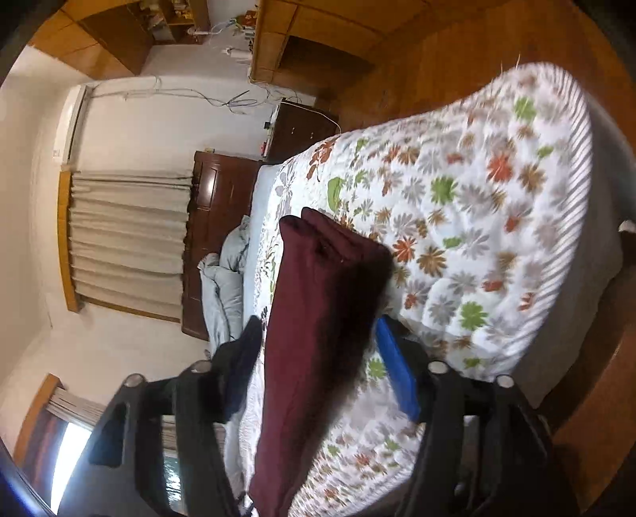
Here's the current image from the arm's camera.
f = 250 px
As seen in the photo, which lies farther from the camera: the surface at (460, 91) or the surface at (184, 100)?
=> the surface at (184, 100)
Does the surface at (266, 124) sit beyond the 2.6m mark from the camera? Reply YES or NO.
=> NO
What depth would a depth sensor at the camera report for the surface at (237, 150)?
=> approximately 1.8m
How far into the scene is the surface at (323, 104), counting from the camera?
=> approximately 1.8m
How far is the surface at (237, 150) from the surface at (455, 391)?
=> approximately 2.2m
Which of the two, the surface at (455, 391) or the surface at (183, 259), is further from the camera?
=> the surface at (183, 259)
